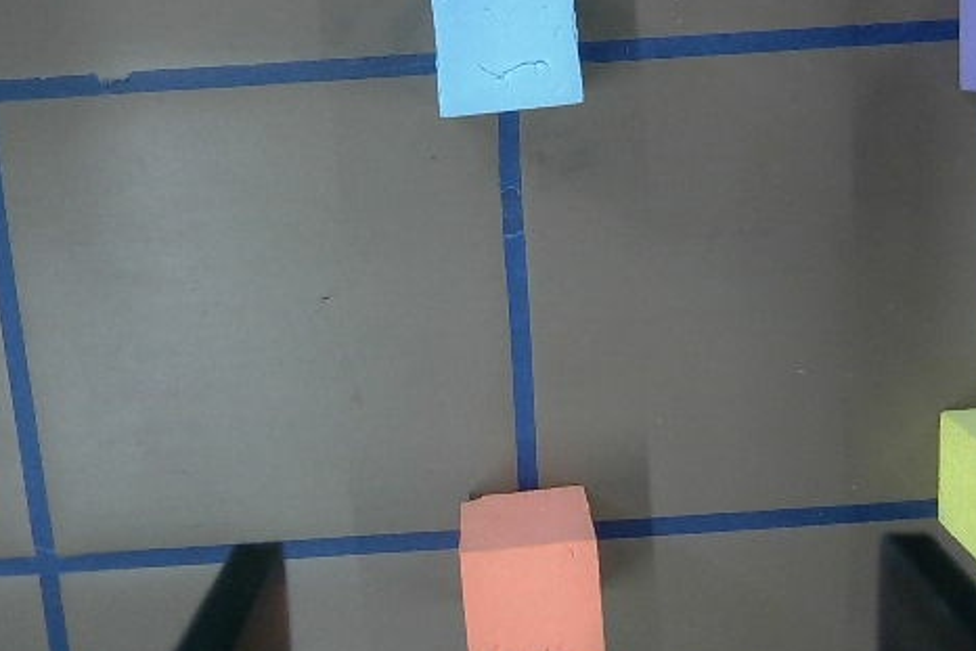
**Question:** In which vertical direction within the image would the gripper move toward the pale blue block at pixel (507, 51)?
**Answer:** up

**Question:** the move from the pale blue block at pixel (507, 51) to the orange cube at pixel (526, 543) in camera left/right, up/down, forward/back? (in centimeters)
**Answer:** right 0.8, down 21.5, forward 3.6

